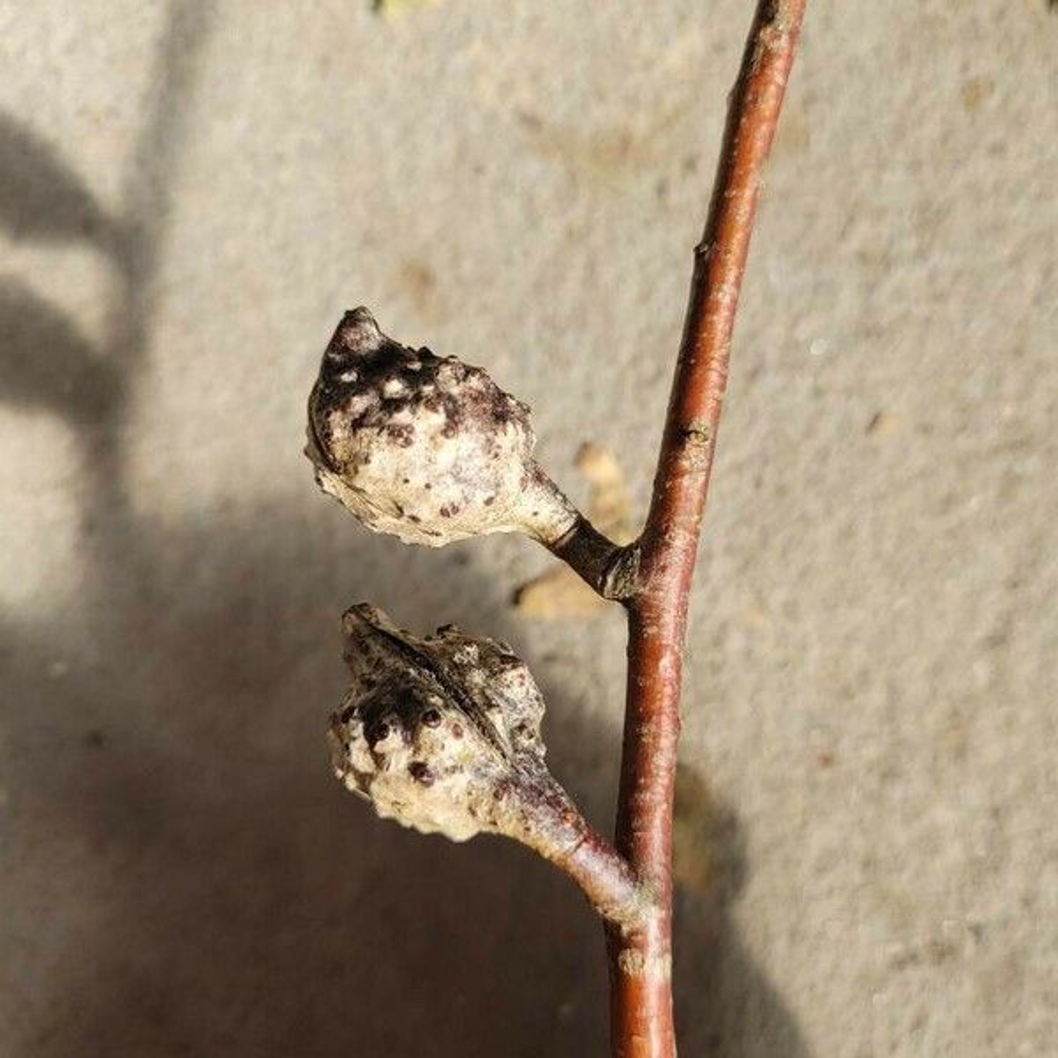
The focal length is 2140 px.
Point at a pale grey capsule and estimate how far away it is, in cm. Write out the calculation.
Location: (425, 443)
Endpoints: (320, 372), (563, 535)
Apparent size = sqrt((563 - 320)^2 + (535 - 372)^2) = 293 px
Real size ≈ 2.6 cm
Depth = focal length * real size / apparent size = 2140 * 2.6 / 293 = 19.0 cm
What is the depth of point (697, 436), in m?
0.208
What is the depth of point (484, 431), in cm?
19.0
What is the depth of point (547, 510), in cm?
20.3
